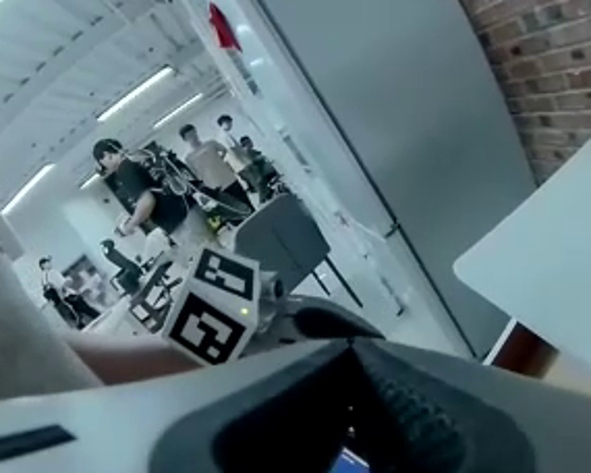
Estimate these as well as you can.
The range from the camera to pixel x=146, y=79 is 3.756 m.
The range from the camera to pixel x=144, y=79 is 3.756 m.
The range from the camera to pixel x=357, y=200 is 0.888 m.
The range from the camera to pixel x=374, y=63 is 0.672 m.
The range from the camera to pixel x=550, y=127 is 0.706 m.
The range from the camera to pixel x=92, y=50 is 2.632 m.
